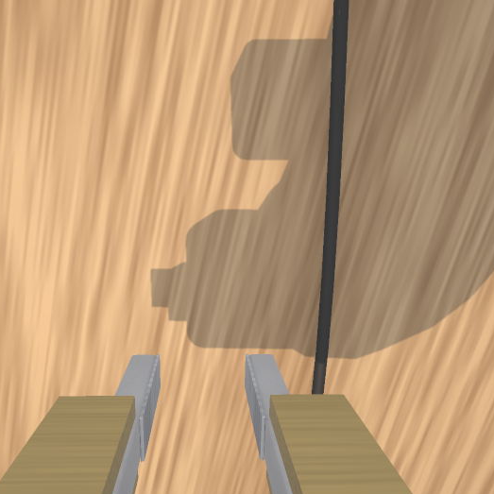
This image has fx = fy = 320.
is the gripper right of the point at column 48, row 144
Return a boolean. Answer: True
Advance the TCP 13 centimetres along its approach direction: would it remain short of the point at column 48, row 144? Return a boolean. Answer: False
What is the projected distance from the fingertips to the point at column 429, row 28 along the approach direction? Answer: Something like 5.7 centimetres.
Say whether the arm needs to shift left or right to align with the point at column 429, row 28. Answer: That's right.
